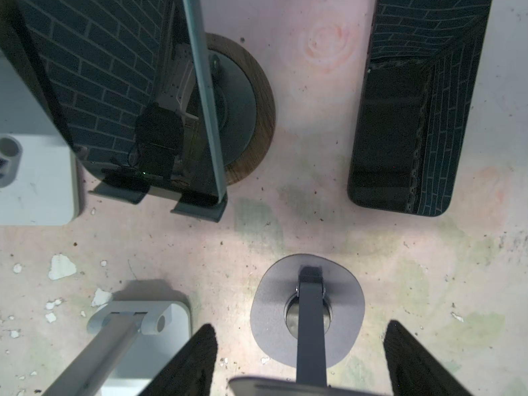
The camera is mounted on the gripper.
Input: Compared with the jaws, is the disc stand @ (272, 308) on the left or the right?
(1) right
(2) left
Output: (2) left
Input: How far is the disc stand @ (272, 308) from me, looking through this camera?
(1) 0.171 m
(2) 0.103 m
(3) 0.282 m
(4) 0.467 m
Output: (1) 0.171 m
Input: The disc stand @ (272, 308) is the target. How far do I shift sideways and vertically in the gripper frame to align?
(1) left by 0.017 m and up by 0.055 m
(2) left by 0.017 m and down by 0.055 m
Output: (2) left by 0.017 m and down by 0.055 m
